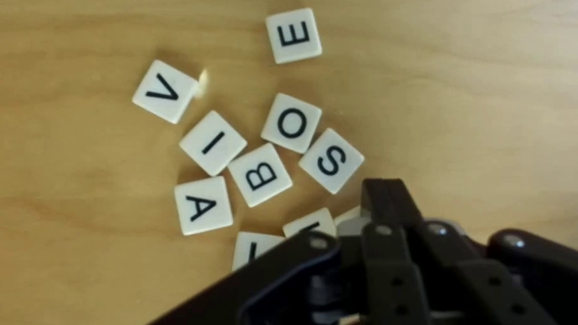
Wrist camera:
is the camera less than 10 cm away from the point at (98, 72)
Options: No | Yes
No

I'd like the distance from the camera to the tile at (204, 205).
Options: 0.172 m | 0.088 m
0.172 m

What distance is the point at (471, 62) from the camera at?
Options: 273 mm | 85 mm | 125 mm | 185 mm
185 mm

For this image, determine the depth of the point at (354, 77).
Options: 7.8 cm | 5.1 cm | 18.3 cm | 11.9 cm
18.3 cm

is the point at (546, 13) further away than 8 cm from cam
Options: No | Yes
Yes

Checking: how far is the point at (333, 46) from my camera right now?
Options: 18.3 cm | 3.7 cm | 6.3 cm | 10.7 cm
18.3 cm

